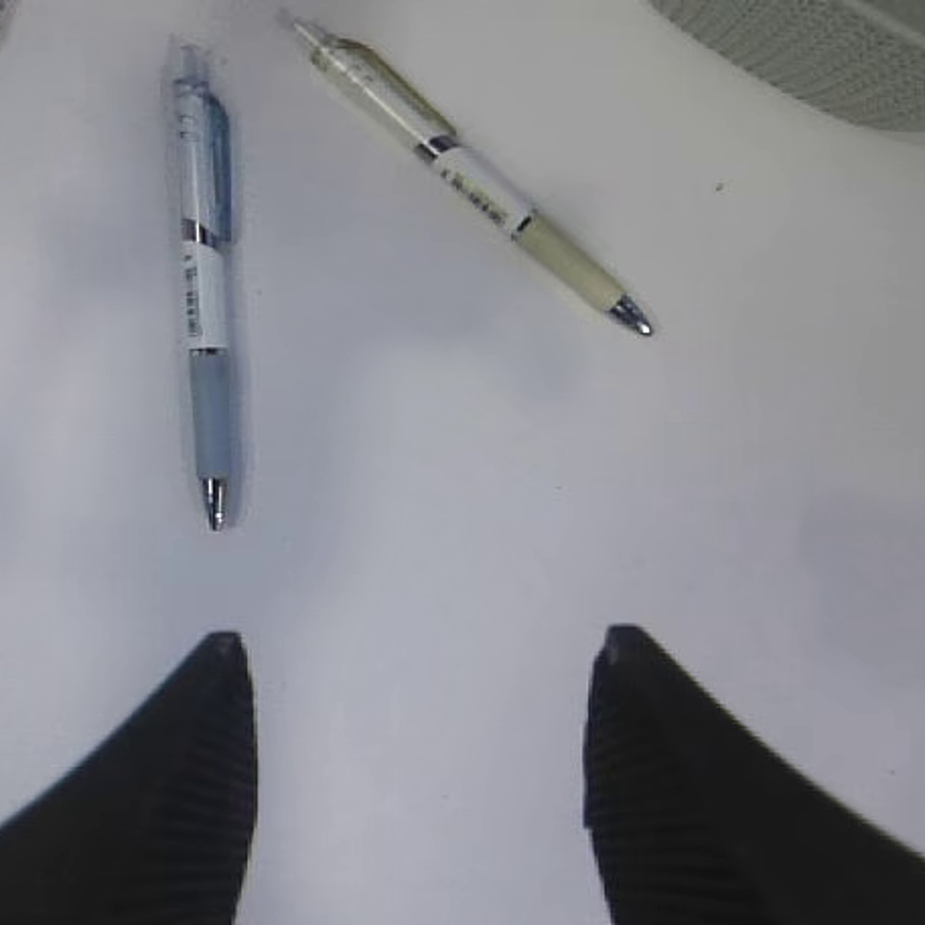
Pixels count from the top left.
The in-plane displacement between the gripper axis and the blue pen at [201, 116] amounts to 0.061 m left and 0.039 m up.
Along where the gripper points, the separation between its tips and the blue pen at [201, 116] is 0.223 m.
